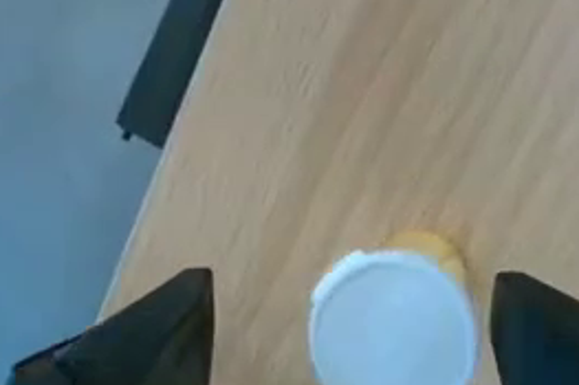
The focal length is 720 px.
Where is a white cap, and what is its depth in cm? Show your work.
Location: (390, 337)
Opposite edges: (309, 328), (478, 328)
Span in the image = 478 - 309 = 169 px
Actual span: about 2.6 cm
Distance = focal length * actual span / span in the image = 720 * 2.6 / 169 = 11.1 cm
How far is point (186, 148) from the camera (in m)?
0.180
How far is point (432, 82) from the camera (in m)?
0.166
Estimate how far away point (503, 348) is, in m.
0.101
